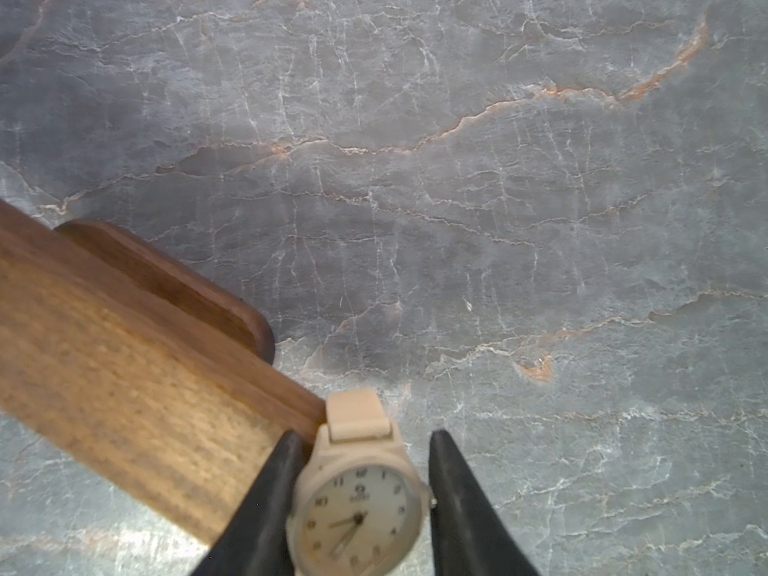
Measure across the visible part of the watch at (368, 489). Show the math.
True size: about 2.9 cm
Opposite edges: (299, 474), (430, 504)
Size in pixels = sqrt((430 - 299)^2 + (504 - 474)^2) = 134 px
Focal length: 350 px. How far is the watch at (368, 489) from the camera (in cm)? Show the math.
Depth = focal length * true size / size in pixels = 350 * 2.9 / 134 = 7.6 cm
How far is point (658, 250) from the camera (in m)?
0.20
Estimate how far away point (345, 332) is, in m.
0.19
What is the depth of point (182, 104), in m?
0.20
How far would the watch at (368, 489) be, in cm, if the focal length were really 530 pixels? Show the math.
Depth = focal length * true size / size in pixels = 530 * 2.9 / 134 = 11.5 cm
